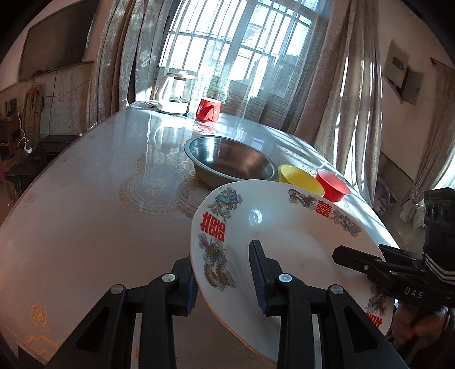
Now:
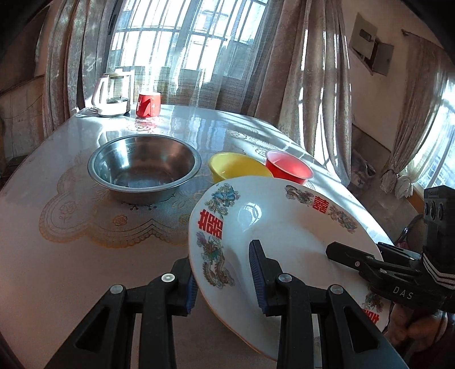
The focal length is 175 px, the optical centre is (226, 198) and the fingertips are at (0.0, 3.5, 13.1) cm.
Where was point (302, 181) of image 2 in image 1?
[341, 197]
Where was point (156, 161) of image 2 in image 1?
[236, 162]
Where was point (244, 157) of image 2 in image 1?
[300, 170]
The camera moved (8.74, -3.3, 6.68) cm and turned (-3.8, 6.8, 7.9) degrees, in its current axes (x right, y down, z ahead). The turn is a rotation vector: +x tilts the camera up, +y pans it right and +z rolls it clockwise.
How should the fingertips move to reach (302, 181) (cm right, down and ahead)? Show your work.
Match in image 1: (341, 197)
Lens distortion: too large to triangulate
Depth by eye ≈ 32.5 cm
Right of the camera ≈ 15.3 cm
Down from the camera ≈ -3.4 cm
From the fingertips = (right, down, depth) - fingertips = (15.3, -3.4, 32.5) - (0.0, 3.5, 13.1) = (15.3, -6.9, 19.4) cm
If I closed now, would that point be between the fingertips? no
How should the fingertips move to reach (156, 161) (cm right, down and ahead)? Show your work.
Match in image 1: (236, 162)
Lens distortion: too large to triangulate
Depth by eye ≈ 29.3 cm
Right of the camera ≈ -12.6 cm
Down from the camera ≈ -6.8 cm
From the fingertips = (right, down, depth) - fingertips = (-12.6, -6.8, 29.3) - (0.0, 3.5, 13.1) = (-12.6, -10.3, 16.2) cm
If I closed now, would that point be between the fingertips? no
